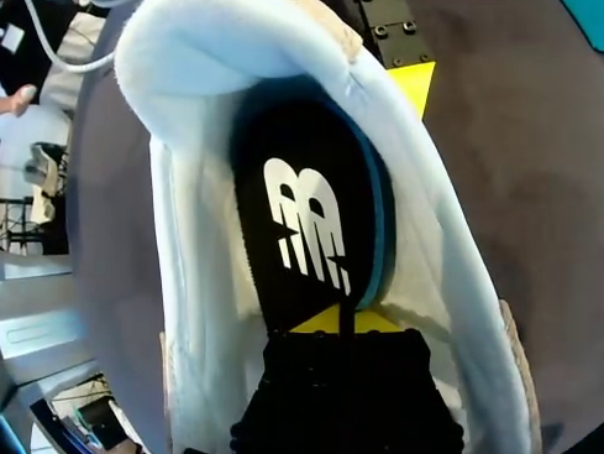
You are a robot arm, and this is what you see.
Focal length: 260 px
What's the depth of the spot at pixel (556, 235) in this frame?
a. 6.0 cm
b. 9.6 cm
b. 9.6 cm

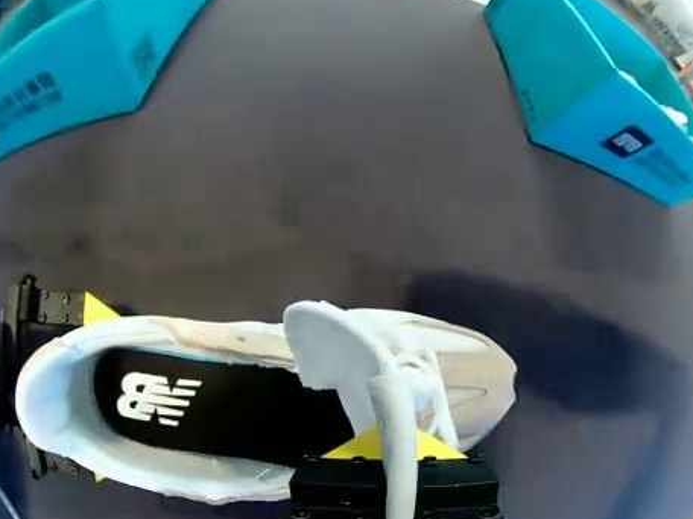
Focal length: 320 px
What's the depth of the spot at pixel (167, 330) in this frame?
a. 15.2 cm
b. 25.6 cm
a. 15.2 cm

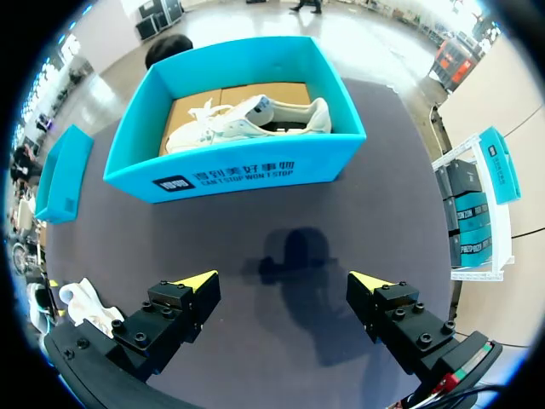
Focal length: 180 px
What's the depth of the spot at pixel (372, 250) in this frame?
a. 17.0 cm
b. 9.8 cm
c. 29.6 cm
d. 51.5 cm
c. 29.6 cm

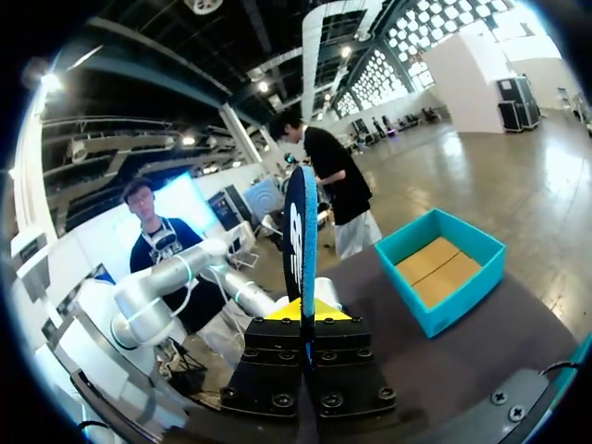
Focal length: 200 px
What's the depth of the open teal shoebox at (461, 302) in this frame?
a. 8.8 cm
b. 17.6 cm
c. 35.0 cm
c. 35.0 cm

